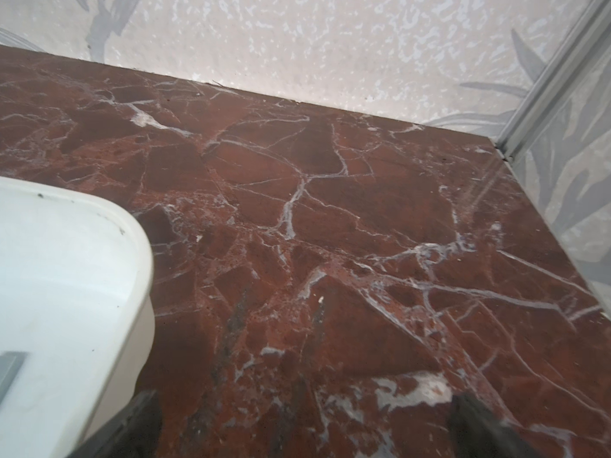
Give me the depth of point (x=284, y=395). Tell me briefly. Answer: Point (x=284, y=395) sits about 16.2 cm away.
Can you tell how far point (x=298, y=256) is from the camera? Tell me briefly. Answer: 22.8 cm.
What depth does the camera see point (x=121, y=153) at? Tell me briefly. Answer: That's 26.9 cm.
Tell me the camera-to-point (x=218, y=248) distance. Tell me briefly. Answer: Around 21.8 cm.
